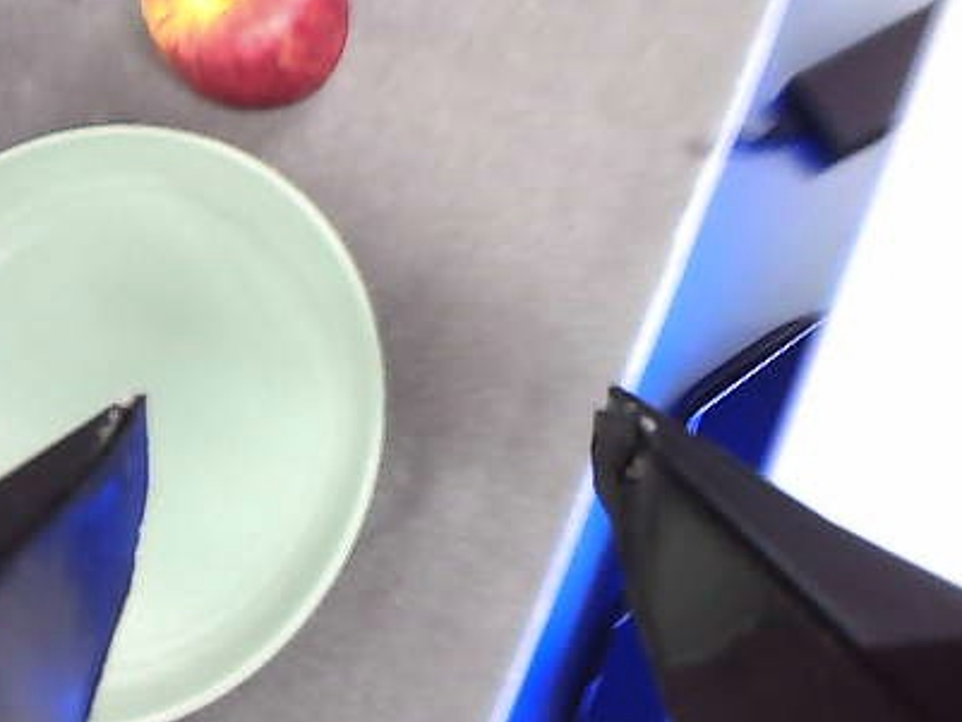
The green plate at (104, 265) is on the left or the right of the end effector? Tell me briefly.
I'd say left.
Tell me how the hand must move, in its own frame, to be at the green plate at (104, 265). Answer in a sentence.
It's 0.099 m to the left, 0.087 m down and 0.251 m forward in the gripper's frame.
